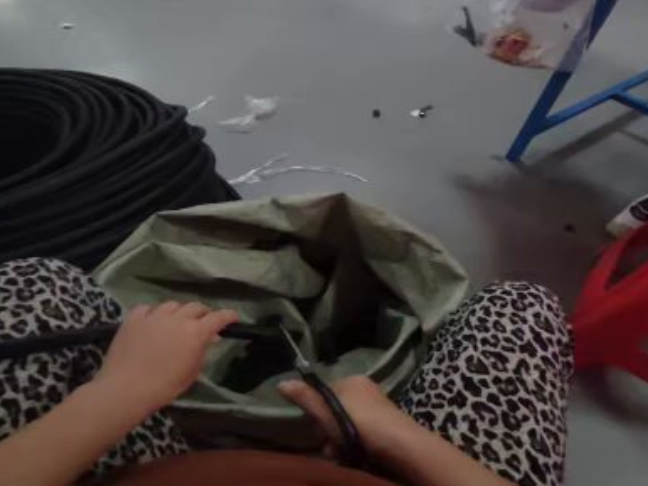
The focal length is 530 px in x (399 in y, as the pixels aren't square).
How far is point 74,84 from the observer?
0.93 m

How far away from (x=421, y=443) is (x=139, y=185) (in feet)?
2.07

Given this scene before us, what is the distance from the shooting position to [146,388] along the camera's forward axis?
0.42m

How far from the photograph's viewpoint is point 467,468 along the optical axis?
39.7 centimetres

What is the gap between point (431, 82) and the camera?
1.62 meters

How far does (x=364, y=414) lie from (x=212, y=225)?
19.30 inches

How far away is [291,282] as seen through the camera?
86.6 cm

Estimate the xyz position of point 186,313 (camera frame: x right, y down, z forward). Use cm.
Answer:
(-11.4, 7.4, 48.8)

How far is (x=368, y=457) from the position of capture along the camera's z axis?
436 millimetres

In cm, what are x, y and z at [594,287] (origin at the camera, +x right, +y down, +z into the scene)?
(48.9, 10.3, 94.9)

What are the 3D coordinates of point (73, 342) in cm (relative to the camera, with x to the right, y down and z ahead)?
(-21.3, 10.7, 51.2)

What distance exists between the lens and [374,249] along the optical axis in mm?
835

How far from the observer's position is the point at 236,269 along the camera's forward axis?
2.554 ft

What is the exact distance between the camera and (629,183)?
4.310 feet
